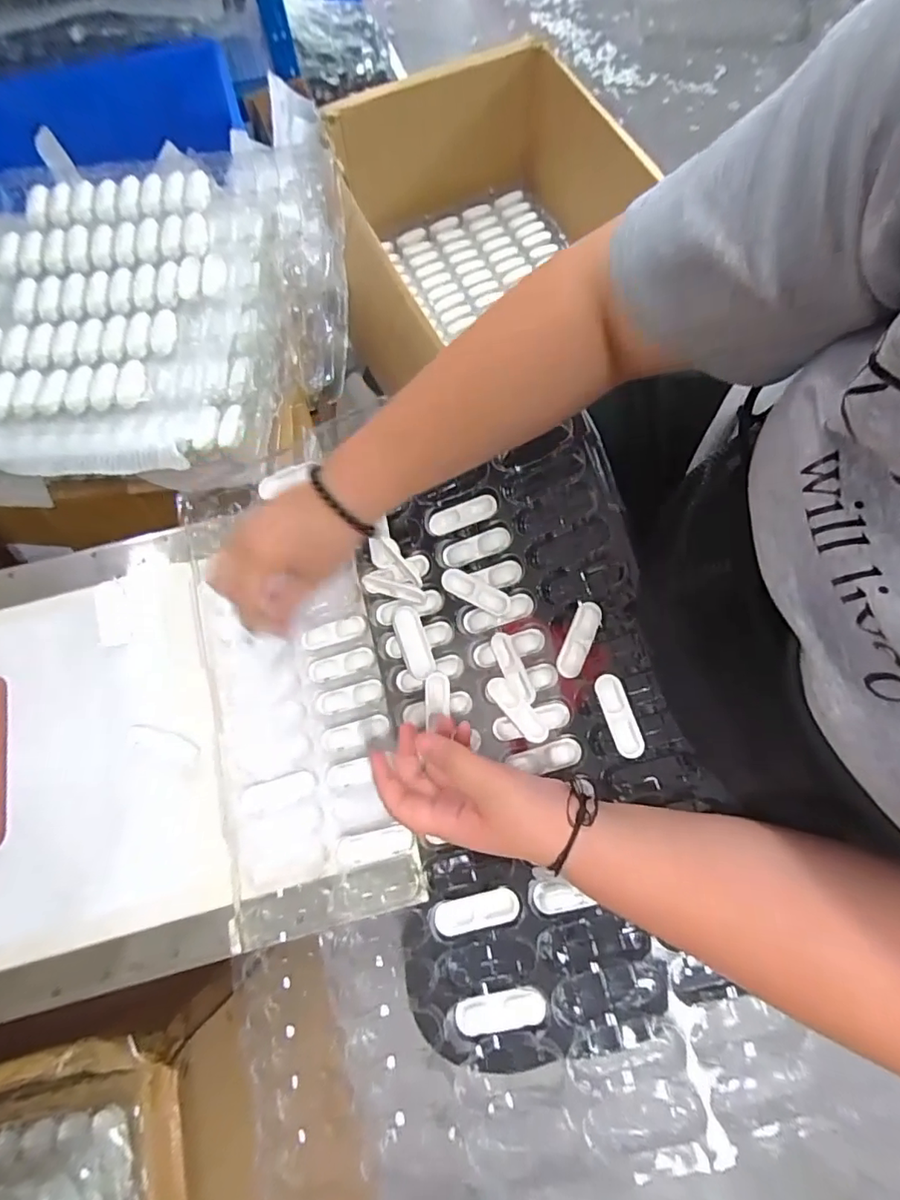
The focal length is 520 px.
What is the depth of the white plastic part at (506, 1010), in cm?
35.9
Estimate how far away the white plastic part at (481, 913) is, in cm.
38.7
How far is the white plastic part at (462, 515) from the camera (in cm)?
46.9
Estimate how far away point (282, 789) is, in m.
0.456
